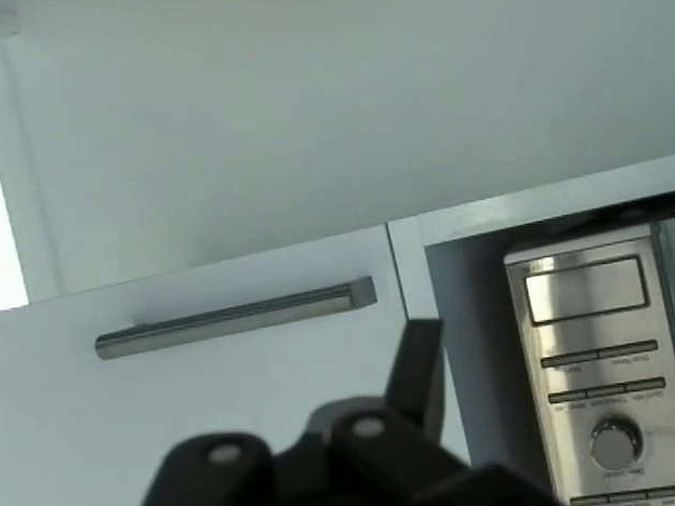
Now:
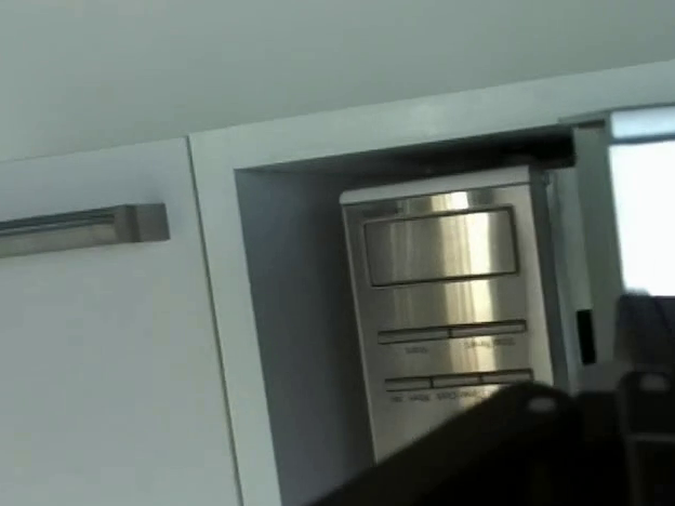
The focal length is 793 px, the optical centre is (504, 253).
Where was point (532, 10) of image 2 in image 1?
[606, 65]
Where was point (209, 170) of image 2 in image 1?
[405, 248]
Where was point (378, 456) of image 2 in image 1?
[548, 455]
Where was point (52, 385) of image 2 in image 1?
[296, 420]
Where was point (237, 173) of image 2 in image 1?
[426, 248]
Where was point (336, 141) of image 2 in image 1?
[500, 218]
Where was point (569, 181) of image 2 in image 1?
out of view
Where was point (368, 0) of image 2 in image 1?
[463, 71]
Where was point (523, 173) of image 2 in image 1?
[645, 229]
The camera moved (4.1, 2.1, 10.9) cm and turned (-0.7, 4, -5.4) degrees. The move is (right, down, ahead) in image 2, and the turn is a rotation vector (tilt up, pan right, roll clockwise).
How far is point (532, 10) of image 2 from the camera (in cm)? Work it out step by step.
Match in image 1: (606, 65)
Lens distortion: small
With the camera's turn undone = (606, 65) rotated by (0.7, -4, 5.4) degrees = (568, 64)
Disparity in y = 64 − 10 = 54 px
Pixels from centre = 64 − 253 = -189 px
Depth = (focal length × move down − pixels from centre × move ahead) / disparity = (793 × 2.1 − (-189) × 10.9) / 54 = (1665.3 − (-2060.1)) / 54 = 3725.4 / 54 = 69.0 cm
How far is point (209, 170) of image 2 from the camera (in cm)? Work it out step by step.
Match in image 1: (405, 248)
Lens distortion: small
With the camera's turn undone = (405, 248) rotated by (0.7, -4, 5.4) degrees = (350, 226)
Disparity in x = 350 − 209 = 141 px
Pixels from centre = 350 − 504 = -154 px
Depth = (focal length × move right − pixels from centre × move ahead) / disparity = (793 × 4.1 − (-154) × 10.9) / 141 = (3251.3 − (-1678.6)) / 141 = 4929.9 / 141 = 35.0 cm
